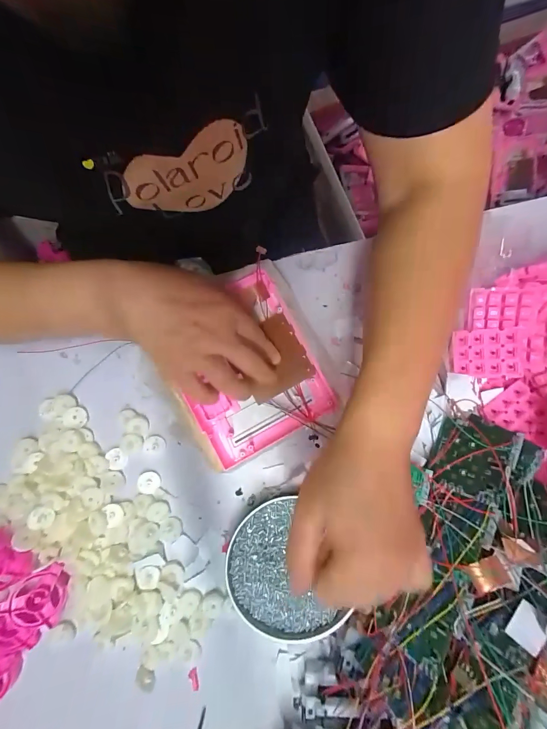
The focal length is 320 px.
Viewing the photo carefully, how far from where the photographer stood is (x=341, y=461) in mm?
204

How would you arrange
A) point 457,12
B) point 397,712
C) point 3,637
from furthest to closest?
1. point 3,637
2. point 397,712
3. point 457,12

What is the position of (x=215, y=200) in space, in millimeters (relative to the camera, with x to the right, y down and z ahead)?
(-54, -151, 297)

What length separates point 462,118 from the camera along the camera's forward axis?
0.218 metres

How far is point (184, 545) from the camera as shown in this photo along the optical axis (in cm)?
34.4

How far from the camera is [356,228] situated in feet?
2.122

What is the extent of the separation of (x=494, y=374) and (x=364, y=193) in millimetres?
611

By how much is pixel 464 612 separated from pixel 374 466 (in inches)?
7.12

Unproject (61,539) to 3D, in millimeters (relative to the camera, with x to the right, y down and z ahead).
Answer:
(-218, 181, 333)

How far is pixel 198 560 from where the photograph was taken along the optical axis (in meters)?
0.344

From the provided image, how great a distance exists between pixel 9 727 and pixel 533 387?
2.111ft

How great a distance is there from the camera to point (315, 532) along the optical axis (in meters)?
0.204

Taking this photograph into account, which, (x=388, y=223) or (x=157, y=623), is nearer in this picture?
(x=388, y=223)

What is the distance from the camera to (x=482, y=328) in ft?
1.118

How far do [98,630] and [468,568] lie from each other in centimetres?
35.7

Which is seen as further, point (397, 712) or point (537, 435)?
point (537, 435)

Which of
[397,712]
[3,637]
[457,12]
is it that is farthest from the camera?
[3,637]

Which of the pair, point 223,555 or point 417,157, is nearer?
point 417,157

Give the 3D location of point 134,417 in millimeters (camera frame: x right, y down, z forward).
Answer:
(-152, 58, 355)

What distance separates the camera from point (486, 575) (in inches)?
10.25

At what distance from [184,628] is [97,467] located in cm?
18.9

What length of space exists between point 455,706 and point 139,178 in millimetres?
462

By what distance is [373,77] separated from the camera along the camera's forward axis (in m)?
0.247
